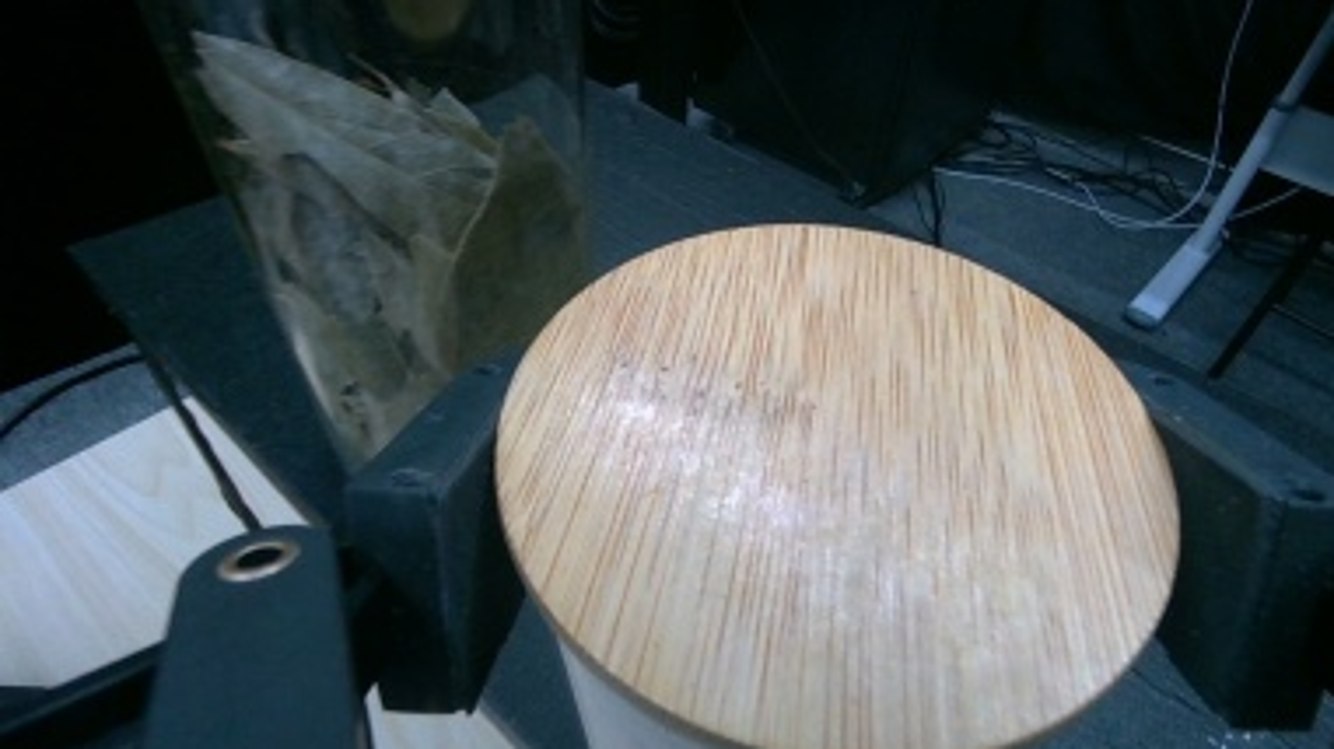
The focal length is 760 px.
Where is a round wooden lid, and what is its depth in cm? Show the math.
Pixel: (831, 470)
Endpoints: (498, 493), (1174, 493)
Span in pixels = 1174 − 498 = 676 px
Actual span ≈ 6.4 cm
Distance = focal length × actual span / span in pixels = 760 × 6.4 / 676 = 7.2 cm
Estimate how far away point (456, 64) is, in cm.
11.3
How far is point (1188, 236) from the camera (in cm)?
188.8
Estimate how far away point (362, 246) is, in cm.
12.8
